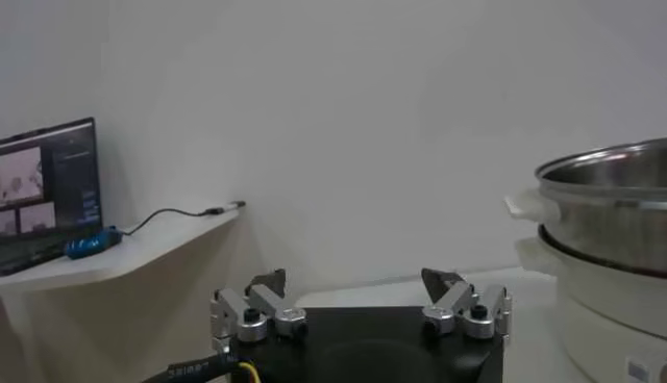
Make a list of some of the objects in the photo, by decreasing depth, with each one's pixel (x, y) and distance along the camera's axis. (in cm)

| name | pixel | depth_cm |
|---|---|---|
| black laptop | [50, 187] | 74.7 |
| black usb cable | [236, 205] | 71.2 |
| white electric steamer pot | [600, 214] | 29.6 |

